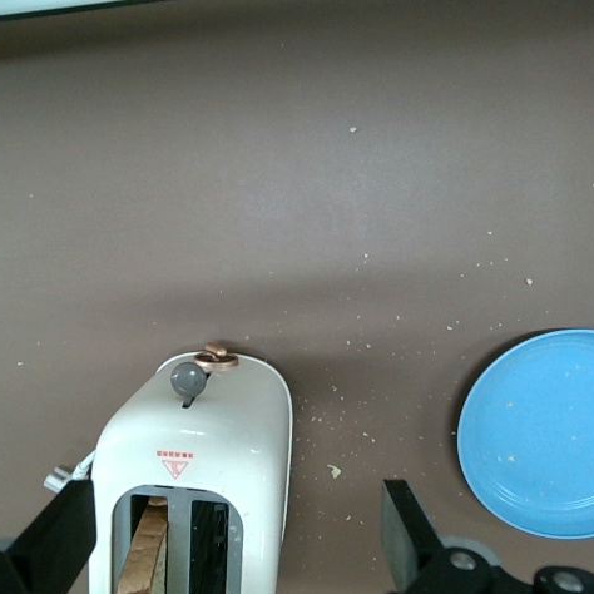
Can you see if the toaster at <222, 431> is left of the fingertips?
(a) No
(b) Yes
b
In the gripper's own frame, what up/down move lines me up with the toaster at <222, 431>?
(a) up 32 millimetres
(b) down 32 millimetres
b
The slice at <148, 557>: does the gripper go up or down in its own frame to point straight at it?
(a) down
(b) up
a
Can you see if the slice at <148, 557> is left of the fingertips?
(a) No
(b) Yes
b
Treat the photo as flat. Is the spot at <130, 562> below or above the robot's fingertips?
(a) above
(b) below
b
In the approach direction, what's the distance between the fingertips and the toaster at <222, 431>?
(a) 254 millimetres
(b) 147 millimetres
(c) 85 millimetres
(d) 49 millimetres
b
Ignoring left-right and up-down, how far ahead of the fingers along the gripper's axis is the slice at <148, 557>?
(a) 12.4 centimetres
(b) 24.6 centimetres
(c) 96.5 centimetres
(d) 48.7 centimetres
a
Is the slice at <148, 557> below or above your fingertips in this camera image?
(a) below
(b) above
a
